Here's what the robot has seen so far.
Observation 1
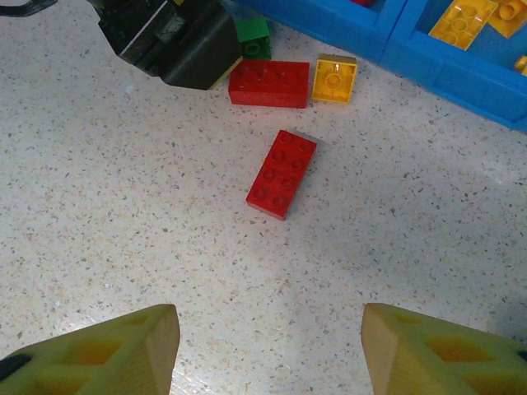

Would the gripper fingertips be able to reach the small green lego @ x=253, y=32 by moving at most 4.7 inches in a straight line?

no

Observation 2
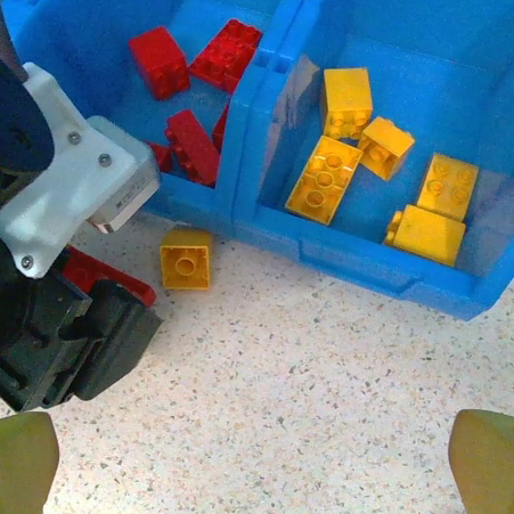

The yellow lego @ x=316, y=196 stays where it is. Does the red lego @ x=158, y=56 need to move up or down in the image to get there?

down

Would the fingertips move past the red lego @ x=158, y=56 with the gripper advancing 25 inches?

yes

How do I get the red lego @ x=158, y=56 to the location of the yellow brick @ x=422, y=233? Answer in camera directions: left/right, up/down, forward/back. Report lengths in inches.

right by 6.9 inches, down by 5.5 inches and back by 2.4 inches

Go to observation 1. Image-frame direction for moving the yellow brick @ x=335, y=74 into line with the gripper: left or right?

left

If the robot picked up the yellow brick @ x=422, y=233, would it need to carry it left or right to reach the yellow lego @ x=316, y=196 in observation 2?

left

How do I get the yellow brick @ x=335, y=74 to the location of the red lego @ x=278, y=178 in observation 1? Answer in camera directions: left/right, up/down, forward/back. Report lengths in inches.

left by 1.8 inches, down by 3.4 inches and back by 0.5 inches

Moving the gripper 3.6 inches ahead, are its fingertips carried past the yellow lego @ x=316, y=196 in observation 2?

no

